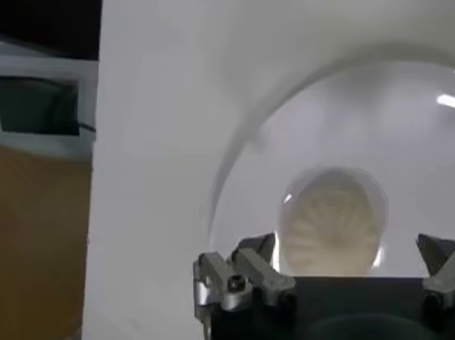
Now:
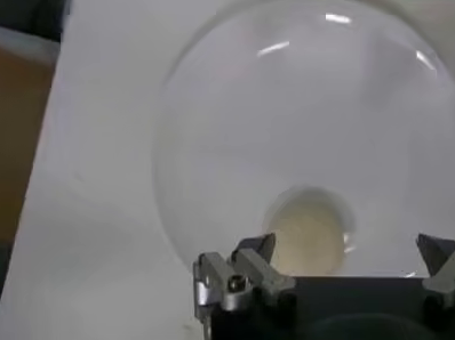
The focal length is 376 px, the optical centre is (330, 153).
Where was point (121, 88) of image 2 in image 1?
[164, 208]
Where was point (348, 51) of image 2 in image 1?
[412, 114]
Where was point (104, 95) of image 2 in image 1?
[147, 220]
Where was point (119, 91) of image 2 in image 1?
[163, 212]
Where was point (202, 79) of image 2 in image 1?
[255, 181]
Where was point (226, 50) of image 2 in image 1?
[276, 143]
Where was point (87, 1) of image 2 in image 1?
[110, 119]
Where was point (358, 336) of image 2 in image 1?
on the gripper
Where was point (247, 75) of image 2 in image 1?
[303, 165]
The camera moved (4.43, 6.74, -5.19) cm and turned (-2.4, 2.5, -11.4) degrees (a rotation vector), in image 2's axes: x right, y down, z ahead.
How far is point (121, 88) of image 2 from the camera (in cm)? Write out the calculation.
Match in image 1: (164, 208)
Lens distortion: small
Without the rotation = (164, 208) rotated by (2.4, -2.5, 11.4) degrees = (138, 157)
Parallax in y = 157 - 88 = 69 px
Pixels from centre = 157 - 153 = 4 px
Depth = (focal length * move down - pixels from centre * move ahead) / parallax = (376 * 6.74 - 4 * (-5.19)) / 69 = (2534.24 - (-20.76)) / 69 = 2555 / 69 = 37.0 cm
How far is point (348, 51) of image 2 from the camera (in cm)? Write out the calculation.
Match in image 1: (412, 114)
Lens distortion: small
Without the rotation = (412, 114) rotated by (2.4, -2.5, 11.4) degrees = (403, 114)
Parallax in y = 114 - 51 = 63 px
Pixels from centre = 114 - 153 = -39 px
Depth = (focal length * move down - pixels from centre * move ahead) / parallax = (376 * 6.74 - (-39) * (-5.19)) / 63 = (2534.24 - 202.41) / 63 = 2331.83 / 63 = 37.0 cm
